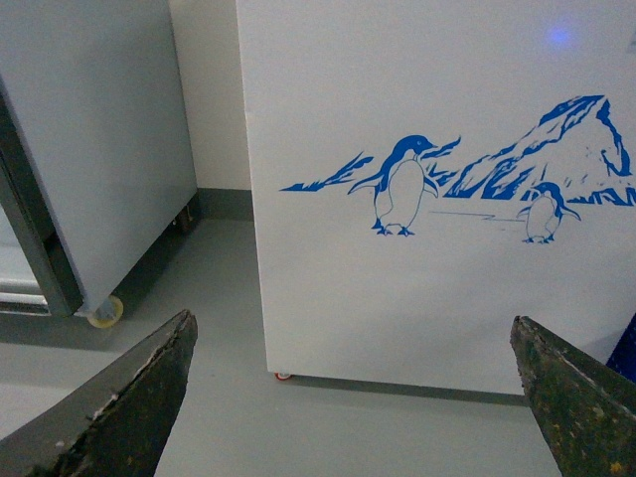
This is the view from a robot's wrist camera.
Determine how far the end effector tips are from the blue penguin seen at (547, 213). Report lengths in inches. Around 15.1 inches.
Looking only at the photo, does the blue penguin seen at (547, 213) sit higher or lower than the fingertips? Higher.
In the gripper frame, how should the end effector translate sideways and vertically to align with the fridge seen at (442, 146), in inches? 4.4 inches right; 1.6 inches down.
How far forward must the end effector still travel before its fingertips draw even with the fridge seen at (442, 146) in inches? Around 11.9 inches.
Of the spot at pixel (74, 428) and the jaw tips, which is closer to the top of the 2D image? The jaw tips.
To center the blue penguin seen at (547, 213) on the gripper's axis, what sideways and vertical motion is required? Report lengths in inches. 9.0 inches right; 4.2 inches down.
